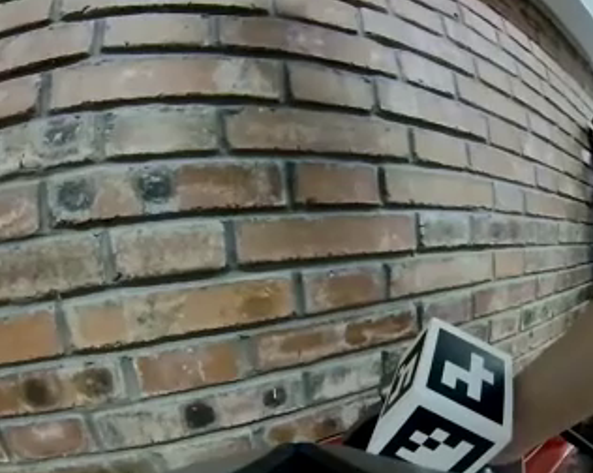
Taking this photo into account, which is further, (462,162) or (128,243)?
(462,162)

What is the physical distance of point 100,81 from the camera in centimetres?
24.2

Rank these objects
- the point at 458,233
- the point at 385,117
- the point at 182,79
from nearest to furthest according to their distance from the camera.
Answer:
the point at 182,79
the point at 385,117
the point at 458,233

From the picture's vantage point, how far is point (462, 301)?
1.320ft

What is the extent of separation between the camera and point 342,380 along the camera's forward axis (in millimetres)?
316

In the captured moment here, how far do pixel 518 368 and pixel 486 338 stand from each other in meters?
0.184

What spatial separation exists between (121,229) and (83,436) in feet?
0.731

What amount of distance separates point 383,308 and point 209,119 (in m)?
0.295

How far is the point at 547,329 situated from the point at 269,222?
70.7 centimetres

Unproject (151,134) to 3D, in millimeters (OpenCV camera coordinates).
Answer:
(-137, -104, 258)

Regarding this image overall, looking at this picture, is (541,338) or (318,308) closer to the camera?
(318,308)

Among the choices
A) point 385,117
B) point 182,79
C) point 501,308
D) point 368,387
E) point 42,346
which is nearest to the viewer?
point 42,346

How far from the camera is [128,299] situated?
0.782 ft

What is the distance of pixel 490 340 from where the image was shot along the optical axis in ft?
1.421

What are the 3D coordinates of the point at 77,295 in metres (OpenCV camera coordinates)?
(-0.205, 0.046, 0.221)

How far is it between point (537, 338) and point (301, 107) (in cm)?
68.2

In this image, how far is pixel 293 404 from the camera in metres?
0.291

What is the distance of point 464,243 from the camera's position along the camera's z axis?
0.404m

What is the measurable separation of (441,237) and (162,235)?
0.358m

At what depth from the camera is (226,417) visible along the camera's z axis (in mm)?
261

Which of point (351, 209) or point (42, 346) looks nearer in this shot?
point (42, 346)

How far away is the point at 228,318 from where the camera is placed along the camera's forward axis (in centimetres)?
27.1

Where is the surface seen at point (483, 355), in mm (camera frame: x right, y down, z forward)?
(121, 70, 150)
